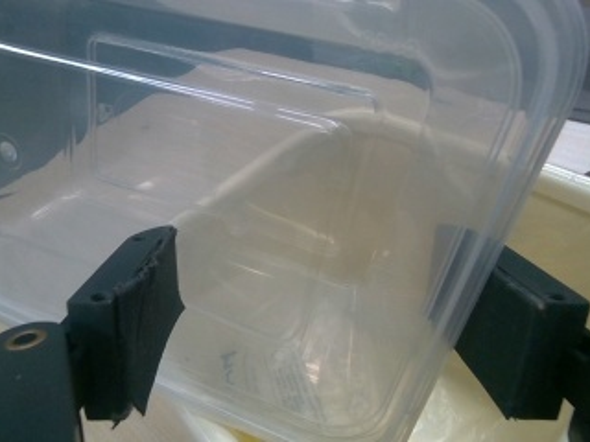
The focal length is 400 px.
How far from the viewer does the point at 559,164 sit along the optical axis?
1.266 ft

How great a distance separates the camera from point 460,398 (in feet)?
0.819

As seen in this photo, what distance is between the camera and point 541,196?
0.170m

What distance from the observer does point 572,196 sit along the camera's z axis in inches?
6.32

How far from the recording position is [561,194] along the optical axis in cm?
16.4

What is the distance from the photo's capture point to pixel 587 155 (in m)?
0.390
